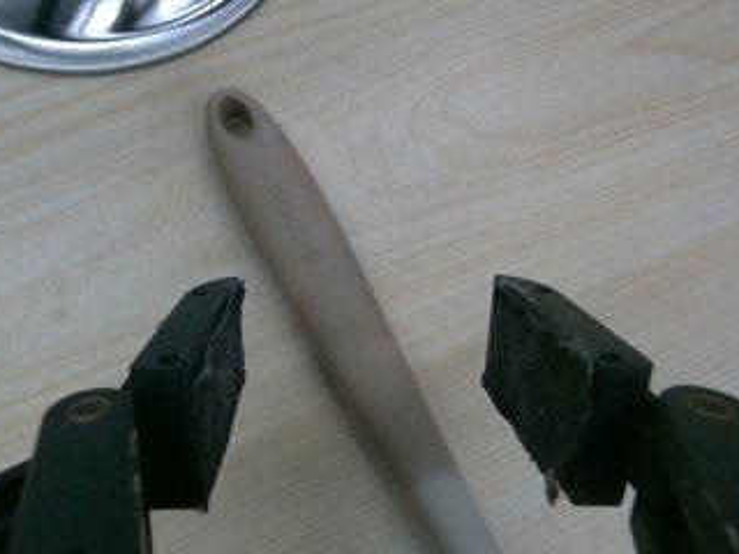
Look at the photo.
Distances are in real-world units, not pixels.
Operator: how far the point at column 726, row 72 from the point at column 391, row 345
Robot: Roughly 16.0 cm.
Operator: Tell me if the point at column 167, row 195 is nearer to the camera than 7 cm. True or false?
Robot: False.
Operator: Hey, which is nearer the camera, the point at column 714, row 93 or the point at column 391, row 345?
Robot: The point at column 391, row 345.
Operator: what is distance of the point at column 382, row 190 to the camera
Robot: Roughly 15.8 cm.
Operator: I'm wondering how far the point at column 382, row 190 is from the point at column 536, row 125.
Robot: Roughly 5.8 cm.
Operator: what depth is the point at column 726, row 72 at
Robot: Roughly 19.1 cm.
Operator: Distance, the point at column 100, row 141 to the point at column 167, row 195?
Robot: Roughly 2.5 cm.
